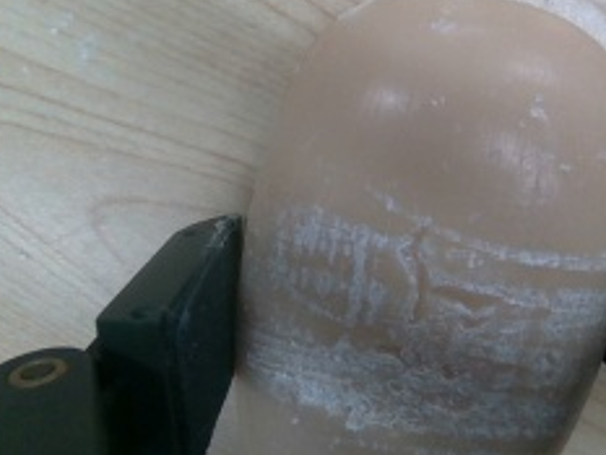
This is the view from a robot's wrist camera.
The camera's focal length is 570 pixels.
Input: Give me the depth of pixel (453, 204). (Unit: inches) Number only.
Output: 2.6
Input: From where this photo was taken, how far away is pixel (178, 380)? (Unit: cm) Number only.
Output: 6.7
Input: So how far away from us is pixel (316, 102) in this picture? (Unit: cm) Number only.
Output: 7.2
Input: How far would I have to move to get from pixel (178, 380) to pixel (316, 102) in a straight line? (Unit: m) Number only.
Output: 0.037
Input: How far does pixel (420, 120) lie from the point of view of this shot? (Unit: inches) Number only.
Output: 2.6
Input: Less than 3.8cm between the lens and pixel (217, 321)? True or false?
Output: false
